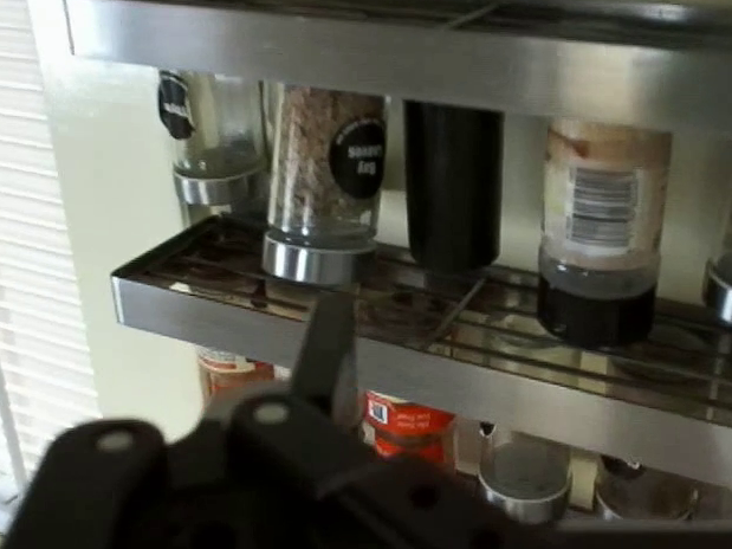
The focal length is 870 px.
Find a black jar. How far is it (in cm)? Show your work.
Location: (452, 185)
Edge pixels: (406, 188), (501, 188)
Apparent span = 501 - 406 = 95 px
Physical span ≈ 3.8 cm
Depth = focal length · physical span / apparent span = 870 · 3.8 / 95 = 34.8 cm
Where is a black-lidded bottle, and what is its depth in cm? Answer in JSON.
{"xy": [600, 207], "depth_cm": 29.3}
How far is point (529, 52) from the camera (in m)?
0.272
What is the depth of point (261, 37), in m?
0.311
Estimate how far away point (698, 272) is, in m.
0.367
